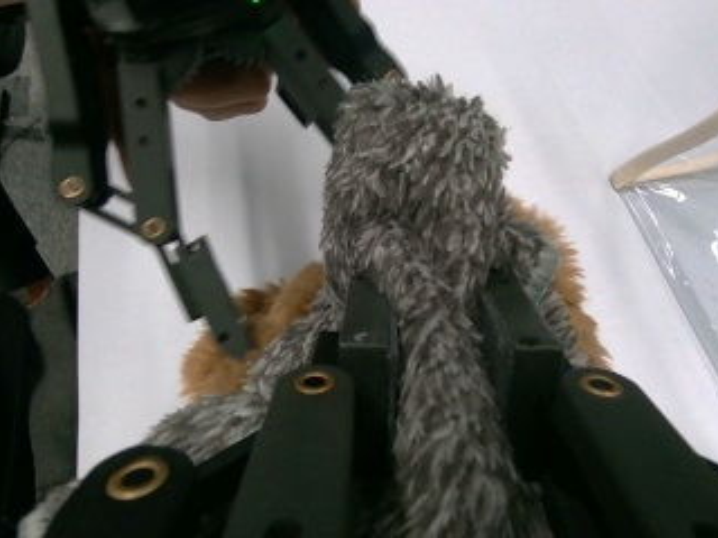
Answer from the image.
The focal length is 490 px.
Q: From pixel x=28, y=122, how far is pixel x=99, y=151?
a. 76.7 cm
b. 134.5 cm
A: b
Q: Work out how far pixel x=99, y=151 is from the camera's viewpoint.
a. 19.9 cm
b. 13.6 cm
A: b
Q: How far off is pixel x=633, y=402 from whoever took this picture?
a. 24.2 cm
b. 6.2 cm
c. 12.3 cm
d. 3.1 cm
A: b
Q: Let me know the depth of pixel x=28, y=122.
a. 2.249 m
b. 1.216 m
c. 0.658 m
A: b
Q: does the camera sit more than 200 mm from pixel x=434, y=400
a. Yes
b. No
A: b
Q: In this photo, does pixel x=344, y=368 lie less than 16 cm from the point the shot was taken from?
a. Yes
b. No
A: a
